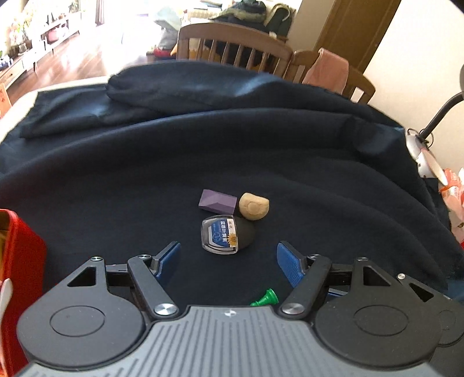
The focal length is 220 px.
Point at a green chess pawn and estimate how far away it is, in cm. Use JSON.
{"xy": [266, 299], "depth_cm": 17.9}
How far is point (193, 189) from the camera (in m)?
0.237
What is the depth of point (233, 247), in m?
0.199
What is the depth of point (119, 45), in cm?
219.4
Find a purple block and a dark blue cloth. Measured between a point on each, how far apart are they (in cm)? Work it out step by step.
Purple block: pixel (217, 200), depth ~ 22.4 cm
Dark blue cloth: pixel (116, 179), depth ~ 21.4 cm
Offset in the image plane ~ 11.3 cm
Depth offset = 22.4 - 21.4 = 1.0 cm
Straight-line distance = sqrt(offset in the image plane**2 + depth offset**2) = sqrt(11.3**2 + 1.0**2) = 11.3 cm
